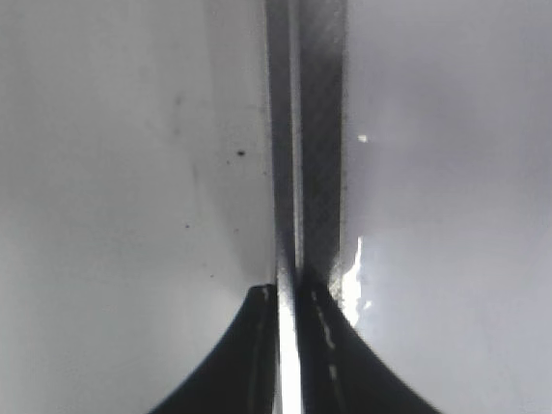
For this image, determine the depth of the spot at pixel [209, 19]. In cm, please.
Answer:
9.7 cm
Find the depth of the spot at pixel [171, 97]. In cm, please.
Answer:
10.3 cm
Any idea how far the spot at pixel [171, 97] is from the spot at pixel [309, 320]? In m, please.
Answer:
0.057 m
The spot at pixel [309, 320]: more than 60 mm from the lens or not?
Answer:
yep
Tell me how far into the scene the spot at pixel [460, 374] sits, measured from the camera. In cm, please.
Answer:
13.2 cm
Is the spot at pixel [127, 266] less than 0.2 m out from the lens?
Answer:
yep
